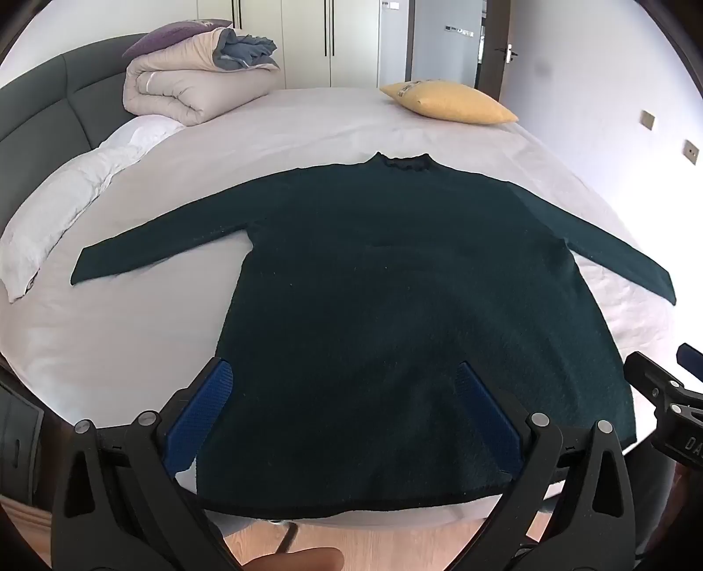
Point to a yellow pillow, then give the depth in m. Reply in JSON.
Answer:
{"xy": [448, 103], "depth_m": 0.750}

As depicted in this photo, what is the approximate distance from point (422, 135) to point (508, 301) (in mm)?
683

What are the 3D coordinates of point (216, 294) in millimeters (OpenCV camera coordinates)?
(-163, 7, 318)

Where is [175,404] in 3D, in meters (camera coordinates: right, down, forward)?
(-0.059, 0.040, 0.074)

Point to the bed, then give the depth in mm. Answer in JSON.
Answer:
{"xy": [308, 128], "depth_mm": 769}

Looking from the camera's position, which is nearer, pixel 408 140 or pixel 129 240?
pixel 129 240

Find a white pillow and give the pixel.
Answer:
(75,193)

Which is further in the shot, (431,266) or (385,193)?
(385,193)

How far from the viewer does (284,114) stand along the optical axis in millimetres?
916

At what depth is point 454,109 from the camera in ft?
2.496

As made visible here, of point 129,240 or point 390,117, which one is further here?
point 390,117

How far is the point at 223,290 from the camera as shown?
32.1 centimetres

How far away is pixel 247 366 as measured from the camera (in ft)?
0.808

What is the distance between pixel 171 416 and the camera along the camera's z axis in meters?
0.068

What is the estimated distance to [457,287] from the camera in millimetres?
315

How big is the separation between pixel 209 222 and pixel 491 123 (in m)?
1.048

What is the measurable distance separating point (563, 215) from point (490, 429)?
0.612 metres

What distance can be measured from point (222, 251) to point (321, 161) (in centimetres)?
33.2

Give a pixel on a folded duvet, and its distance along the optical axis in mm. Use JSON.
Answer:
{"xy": [193, 84], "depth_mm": 771}

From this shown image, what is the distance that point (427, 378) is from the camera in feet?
0.784

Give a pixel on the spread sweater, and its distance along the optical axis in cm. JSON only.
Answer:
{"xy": [396, 272], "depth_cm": 33.2}

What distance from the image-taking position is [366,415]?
0.710ft
